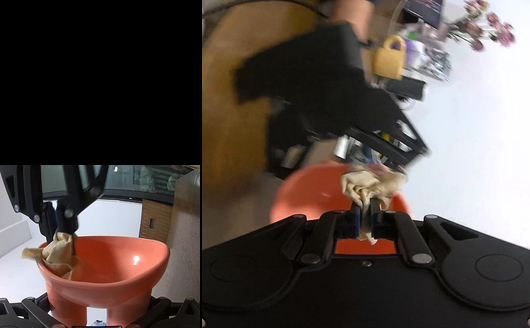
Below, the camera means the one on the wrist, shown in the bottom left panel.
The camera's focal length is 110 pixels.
| depth at the bowl seen at (107, 262) | 17 cm |
| point (24, 326) camera distance | 4 cm |
| farther of point (30, 325) and point (17, 309) | point (17, 309) |
| more distant of point (44, 318) / point (99, 251) | point (99, 251) |
